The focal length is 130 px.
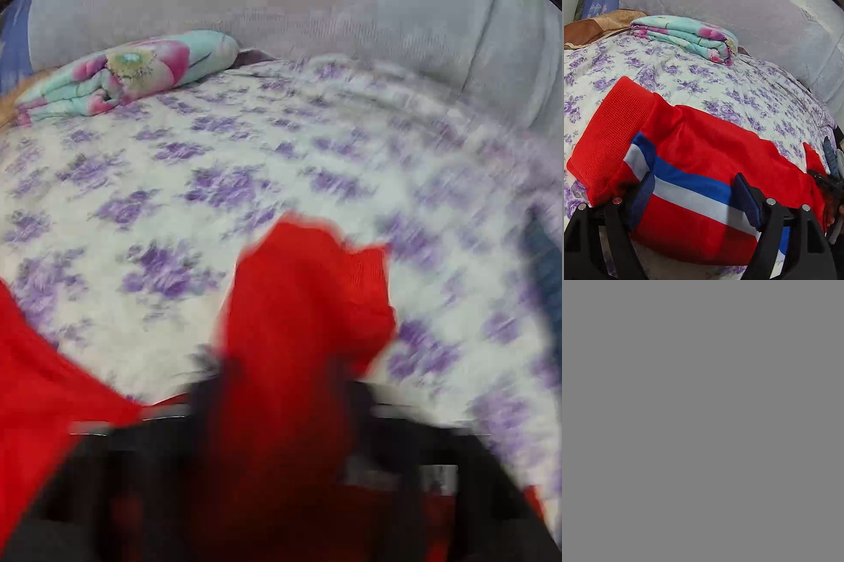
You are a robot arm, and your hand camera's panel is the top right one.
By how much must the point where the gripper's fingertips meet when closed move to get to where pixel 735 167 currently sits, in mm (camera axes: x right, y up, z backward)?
(43, 7, -6)

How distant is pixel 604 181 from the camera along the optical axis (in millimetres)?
65

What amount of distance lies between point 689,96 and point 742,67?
513 millimetres

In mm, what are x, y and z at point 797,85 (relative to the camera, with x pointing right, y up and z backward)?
(625, 355, -662)

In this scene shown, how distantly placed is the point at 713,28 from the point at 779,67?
0.49 meters

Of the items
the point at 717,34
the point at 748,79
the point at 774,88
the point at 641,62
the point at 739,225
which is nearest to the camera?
the point at 739,225

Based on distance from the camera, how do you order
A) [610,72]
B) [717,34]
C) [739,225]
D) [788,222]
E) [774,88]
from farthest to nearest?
[774,88] → [717,34] → [610,72] → [739,225] → [788,222]

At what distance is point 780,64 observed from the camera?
657 mm

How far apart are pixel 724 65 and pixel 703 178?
0.43 m

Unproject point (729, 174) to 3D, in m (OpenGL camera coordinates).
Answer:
(0.025, -0.034, -0.127)

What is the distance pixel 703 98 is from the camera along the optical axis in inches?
8.80

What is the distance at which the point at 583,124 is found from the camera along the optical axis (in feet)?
0.33

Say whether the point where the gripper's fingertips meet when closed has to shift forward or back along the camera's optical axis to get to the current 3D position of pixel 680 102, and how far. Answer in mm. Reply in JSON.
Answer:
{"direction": "forward", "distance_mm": 61}

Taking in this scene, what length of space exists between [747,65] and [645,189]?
2.558ft

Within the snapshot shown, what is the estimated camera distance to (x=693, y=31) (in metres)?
0.35

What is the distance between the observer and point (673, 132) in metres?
0.12

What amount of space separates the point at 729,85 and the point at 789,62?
27.74 inches

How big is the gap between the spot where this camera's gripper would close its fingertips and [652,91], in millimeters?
139

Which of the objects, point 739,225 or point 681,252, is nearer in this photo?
point 681,252

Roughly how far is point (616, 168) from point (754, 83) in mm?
548

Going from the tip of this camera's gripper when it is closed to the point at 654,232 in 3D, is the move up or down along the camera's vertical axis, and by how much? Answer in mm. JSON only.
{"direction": "down", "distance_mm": 33}

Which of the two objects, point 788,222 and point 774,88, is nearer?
point 788,222

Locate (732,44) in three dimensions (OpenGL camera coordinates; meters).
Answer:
(0.106, 0.335, -0.371)

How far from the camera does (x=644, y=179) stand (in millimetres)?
87

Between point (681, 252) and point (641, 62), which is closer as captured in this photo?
point (681, 252)

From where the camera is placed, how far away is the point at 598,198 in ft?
0.20

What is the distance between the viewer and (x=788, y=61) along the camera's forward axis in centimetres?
61.8
